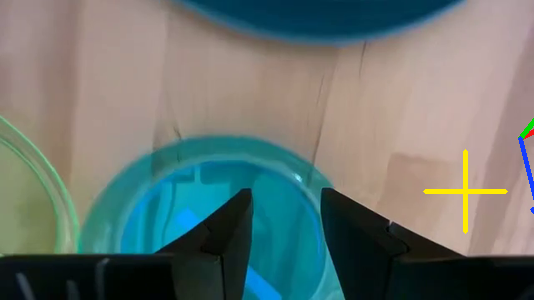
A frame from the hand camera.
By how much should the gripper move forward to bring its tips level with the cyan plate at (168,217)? 37 mm
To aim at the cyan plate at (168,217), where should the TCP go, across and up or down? 67 mm to the left, 35 mm down
